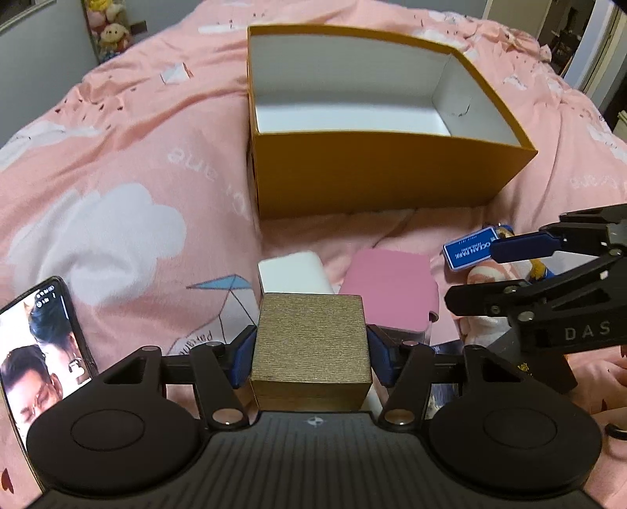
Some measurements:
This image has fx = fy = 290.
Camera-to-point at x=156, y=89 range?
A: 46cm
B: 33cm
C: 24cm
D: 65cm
B
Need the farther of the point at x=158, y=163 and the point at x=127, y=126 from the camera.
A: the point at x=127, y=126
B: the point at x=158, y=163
A
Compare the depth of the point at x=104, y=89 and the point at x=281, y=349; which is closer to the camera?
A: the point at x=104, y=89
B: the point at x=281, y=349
B
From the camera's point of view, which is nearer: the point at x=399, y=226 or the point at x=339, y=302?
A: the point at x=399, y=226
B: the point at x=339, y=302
B
